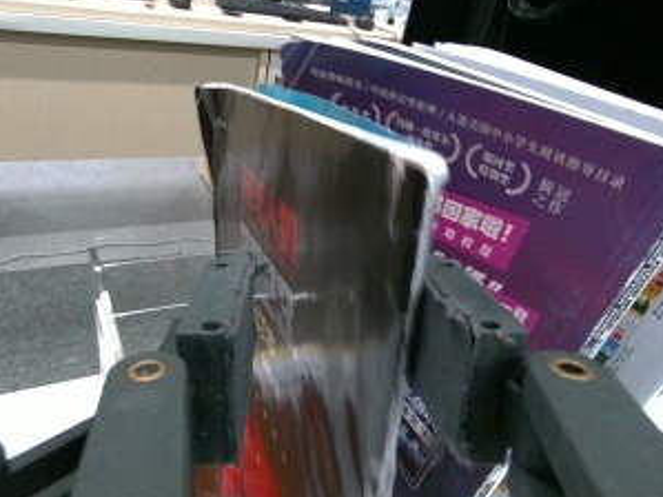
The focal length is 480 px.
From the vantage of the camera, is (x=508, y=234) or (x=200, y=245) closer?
(x=508, y=234)

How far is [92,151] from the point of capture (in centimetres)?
136.4

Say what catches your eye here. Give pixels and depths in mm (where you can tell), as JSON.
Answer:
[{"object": "magazine", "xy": [320, 245]}, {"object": "purple-covered book", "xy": [531, 198], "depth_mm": 190}]

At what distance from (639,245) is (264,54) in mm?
1443

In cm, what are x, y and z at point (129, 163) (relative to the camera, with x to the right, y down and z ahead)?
(-92.8, -39.3, 214.2)

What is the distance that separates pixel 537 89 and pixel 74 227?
1.72 metres

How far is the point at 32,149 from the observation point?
4.191 ft

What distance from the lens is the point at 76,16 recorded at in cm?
115.0

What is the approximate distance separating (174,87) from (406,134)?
4.335 ft

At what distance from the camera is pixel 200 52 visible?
4.435ft

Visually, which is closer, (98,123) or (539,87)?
(539,87)

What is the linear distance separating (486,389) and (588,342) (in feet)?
0.40

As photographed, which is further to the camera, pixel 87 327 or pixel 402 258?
pixel 87 327

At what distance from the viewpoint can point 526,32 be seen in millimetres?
1188

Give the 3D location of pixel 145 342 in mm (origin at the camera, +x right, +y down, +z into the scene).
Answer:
(-509, 258, 1270)

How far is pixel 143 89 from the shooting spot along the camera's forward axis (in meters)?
1.33

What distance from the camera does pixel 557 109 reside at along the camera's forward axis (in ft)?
0.58

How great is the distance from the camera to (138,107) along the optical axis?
1358 mm
